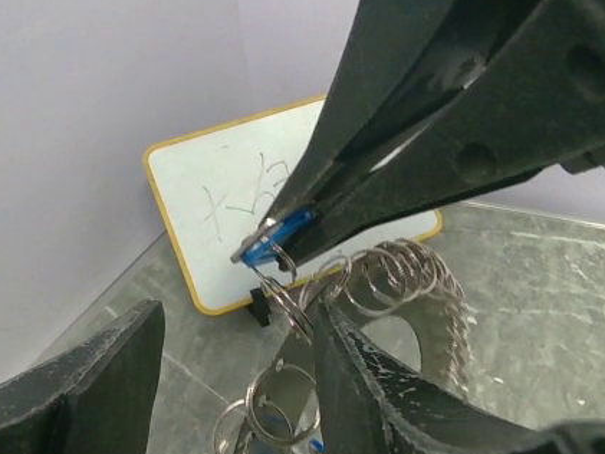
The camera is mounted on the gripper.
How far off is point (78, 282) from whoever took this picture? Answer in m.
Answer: 0.644 meters.
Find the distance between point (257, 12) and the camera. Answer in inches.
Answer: 30.8 inches.
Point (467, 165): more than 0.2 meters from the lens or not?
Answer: No.
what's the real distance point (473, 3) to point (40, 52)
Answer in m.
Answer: 0.548 meters.
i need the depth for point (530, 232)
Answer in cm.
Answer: 68.0 centimeters.
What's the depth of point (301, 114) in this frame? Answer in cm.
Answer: 68.8 centimeters.
